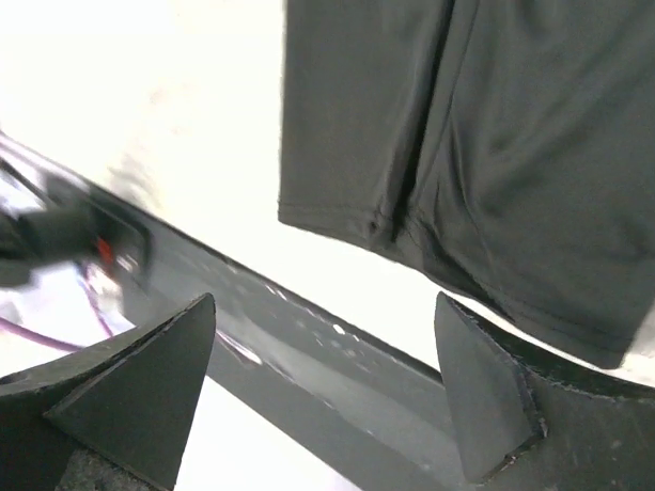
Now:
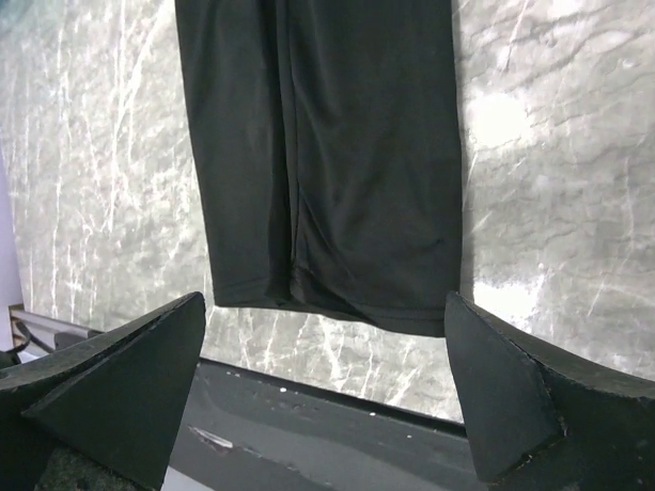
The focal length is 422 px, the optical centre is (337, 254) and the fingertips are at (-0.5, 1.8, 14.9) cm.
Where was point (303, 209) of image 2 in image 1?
[446, 147]
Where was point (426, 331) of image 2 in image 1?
[581, 354]
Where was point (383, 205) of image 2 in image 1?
[569, 178]
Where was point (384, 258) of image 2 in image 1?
[545, 245]
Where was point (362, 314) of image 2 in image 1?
[493, 301]
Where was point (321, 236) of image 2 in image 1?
[460, 187]
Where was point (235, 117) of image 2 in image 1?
out of view
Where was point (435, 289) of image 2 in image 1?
[616, 308]
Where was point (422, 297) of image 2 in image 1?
[592, 312]
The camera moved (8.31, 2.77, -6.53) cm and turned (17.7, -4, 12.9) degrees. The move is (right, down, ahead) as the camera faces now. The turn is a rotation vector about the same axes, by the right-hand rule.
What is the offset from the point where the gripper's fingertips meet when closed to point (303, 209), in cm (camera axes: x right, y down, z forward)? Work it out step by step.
In image 1: (446, 147)
Lens distortion: small
With the camera's turn undone = (446, 147) rotated by (-17.7, 4, -12.9) degrees = (461, 253)
Parallax in x = 461 − 303 = 158 px
Pixels from centre = 461 − 337 = 124 px
Depth = (focal length × move right − pixels from centre × move ahead) / parallax = (422 × 8.31 − 124 × (-6.53)) / 158 = (3506.82 − (-809.72)) / 158 = 4316.54 / 158 = 27.3 cm
Right of the camera = (x − centre x) × depth / focal length = (303 − 337) × 27.3 / 422 = -2.2 cm
Down from the camera = (y − centre y) × depth / focal length = (209 − 254) × 27.3 / 422 = -2.9 cm
Offset = (right, down, depth) − fingertips = (-2.2, -2.9, 27.3) − (-0.5, 1.8, 14.9) = (-1.7, -4.7, 12.4) cm
Between the fingers? no
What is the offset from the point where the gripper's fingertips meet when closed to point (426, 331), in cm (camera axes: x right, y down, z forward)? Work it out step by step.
In image 1: (581, 354)
Lens distortion: small
With the camera's turn undone = (581, 354) rotated by (-17.7, 4, -12.9) degrees = (688, 441)
Parallax in x = 688 − 426 = 262 px
Pixels from centre = 688 − 337 = 351 px
Depth = (focal length × move right − pixels from centre × move ahead) / parallax = (422 × 8.31 − 351 × (-6.53)) / 262 = (3506.82 − (-2292.03)) / 262 = 5798.85 / 262 = 22.1 cm
Right of the camera = (x − centre x) × depth / focal length = (426 − 337) × 22.1 / 422 = 4.7 cm
Down from the camera = (y − centre y) × depth / focal length = (331 − 254) × 22.1 / 422 = 4.0 cm
Offset = (right, down, depth) − fingertips = (4.7, 4.0, 22.1) − (-0.5, 1.8, 14.9) = (5.2, 2.2, 7.2) cm
Between the fingers? no
